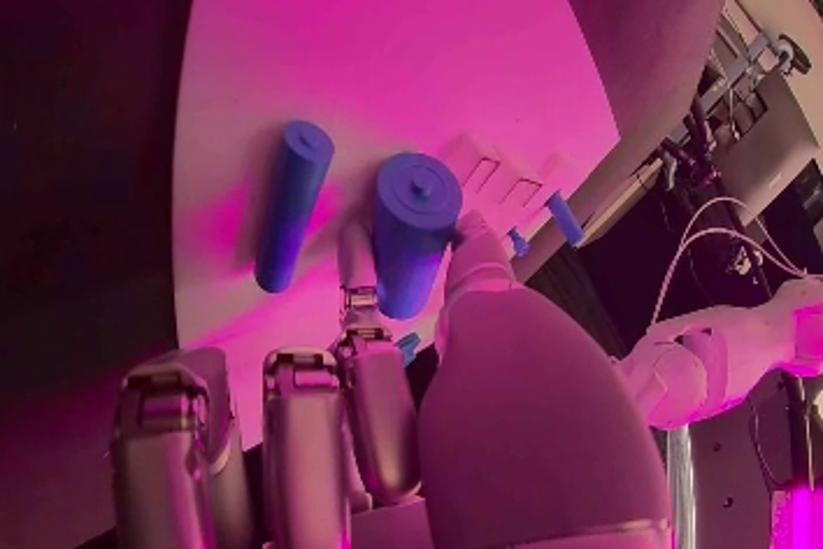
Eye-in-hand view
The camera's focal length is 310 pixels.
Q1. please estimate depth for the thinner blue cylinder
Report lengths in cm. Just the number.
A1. 8.0

